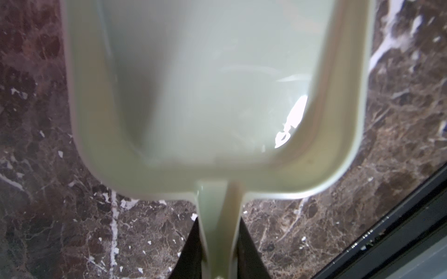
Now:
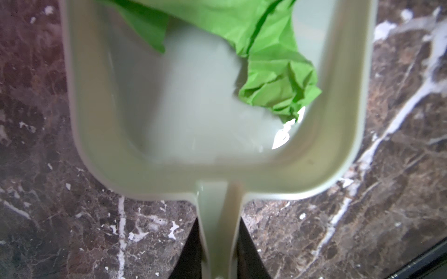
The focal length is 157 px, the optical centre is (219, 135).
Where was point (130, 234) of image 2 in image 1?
[122, 201]
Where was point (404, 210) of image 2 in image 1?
[375, 165]
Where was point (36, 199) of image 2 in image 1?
[29, 169]
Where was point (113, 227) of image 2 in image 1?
[105, 194]
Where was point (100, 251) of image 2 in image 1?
[94, 221]
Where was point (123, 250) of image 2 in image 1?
[116, 218]
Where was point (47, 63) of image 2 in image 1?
[37, 26]
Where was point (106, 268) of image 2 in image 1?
[100, 239]
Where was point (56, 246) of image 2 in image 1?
[49, 218]
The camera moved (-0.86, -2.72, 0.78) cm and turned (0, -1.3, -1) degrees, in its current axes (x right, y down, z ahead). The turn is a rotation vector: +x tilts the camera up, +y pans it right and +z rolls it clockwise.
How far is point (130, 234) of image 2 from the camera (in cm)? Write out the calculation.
Same point in image 1: (122, 201)
Lens distortion: small, but non-square pixels can throw off triangulation
Estimated depth: about 14.4 cm
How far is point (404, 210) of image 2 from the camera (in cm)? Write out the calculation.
Same point in image 1: (375, 165)
Lens distortion: small
Corrected for the turn = (375, 165) rotated by (0, 1.3, 1) degrees = (382, 169)
Disparity in y = 169 - 210 = -41 px
Pixels from centre = 169 - 135 = 34 px
Depth = (focal length * move down - pixels from centre * move ahead) / disparity = (157 * (-2.72) - 34 * 0.78) / (-41) = (-427.04 - 26.52) / (-41) = -453.56 / (-41) = 11.1 cm
